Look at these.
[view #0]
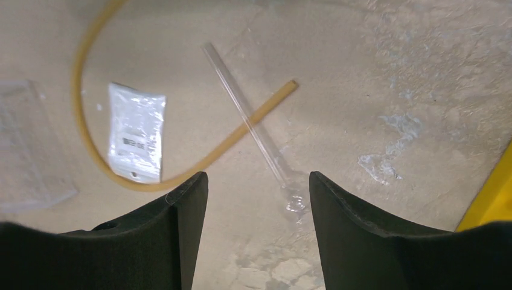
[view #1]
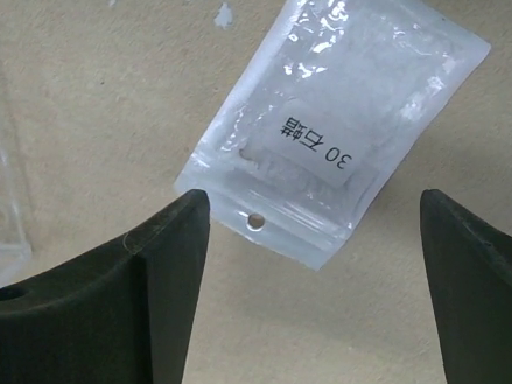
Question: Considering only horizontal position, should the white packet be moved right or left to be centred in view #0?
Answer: Right

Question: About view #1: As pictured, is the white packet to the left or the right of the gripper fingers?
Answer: Right

